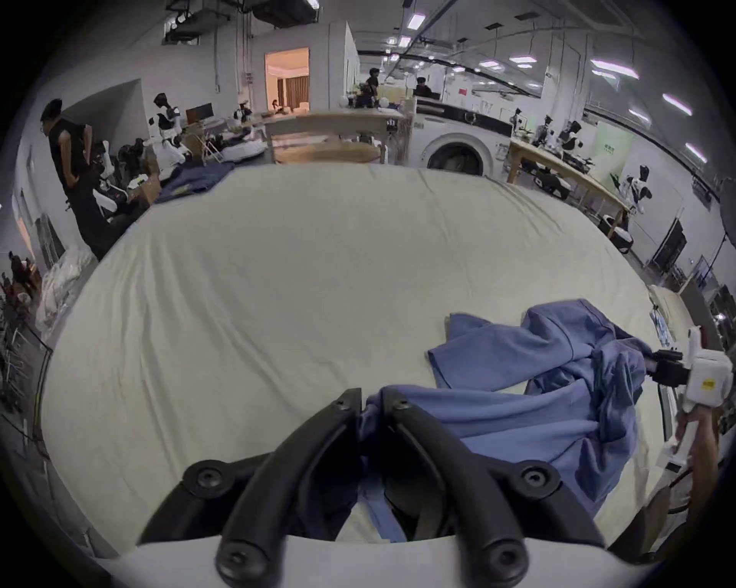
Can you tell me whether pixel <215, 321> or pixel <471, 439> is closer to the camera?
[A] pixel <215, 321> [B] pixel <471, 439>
B
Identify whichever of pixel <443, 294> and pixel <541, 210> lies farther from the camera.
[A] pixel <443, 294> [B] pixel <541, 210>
B
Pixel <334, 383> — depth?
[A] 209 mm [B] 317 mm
A
